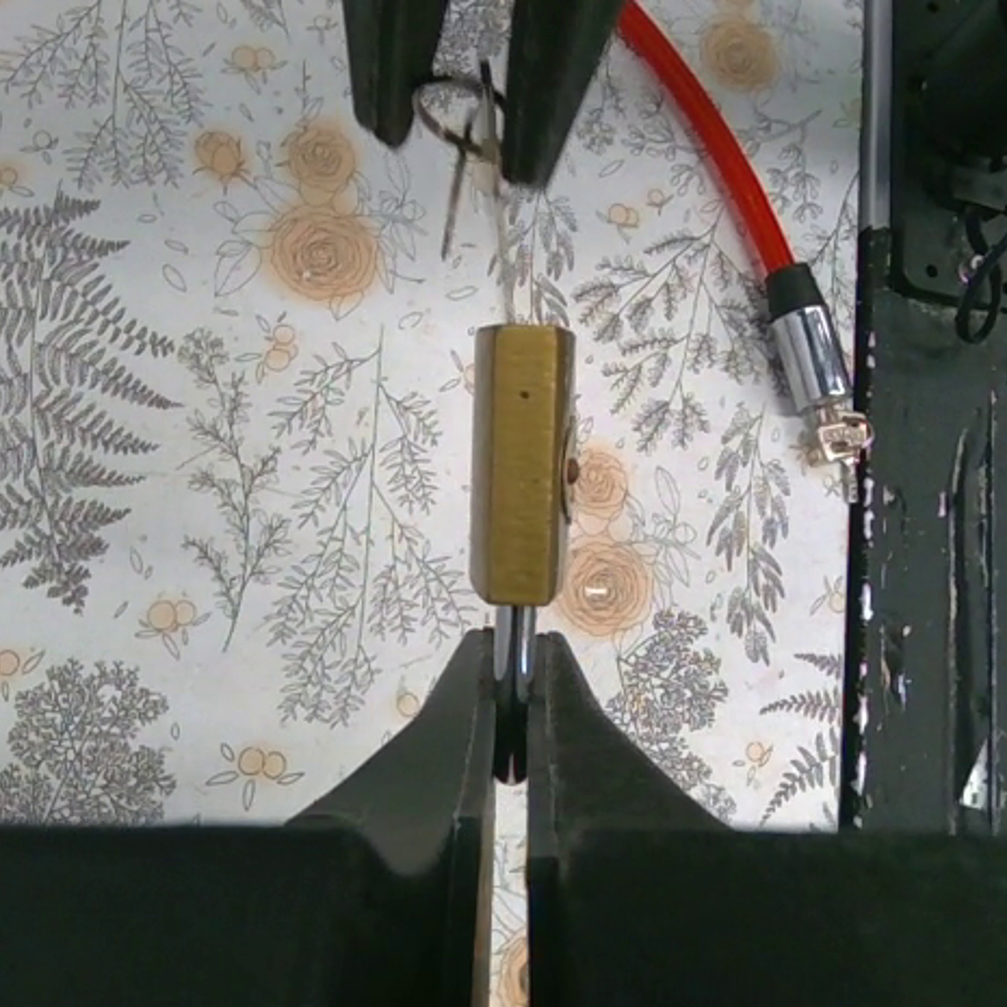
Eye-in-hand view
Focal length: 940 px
Prompt: What's the minimum gripper opening that fits around the rectangular brass padlock seen at x=522, y=351?
Response: about 0.4 in

Prompt: Guess how far the rectangular brass padlock seen at x=522, y=351 is from the lens.
Response: about 4.1 in

Prompt: Longest side of the rectangular brass padlock seen at x=522, y=351 — how long?
Response: about 1.2 in

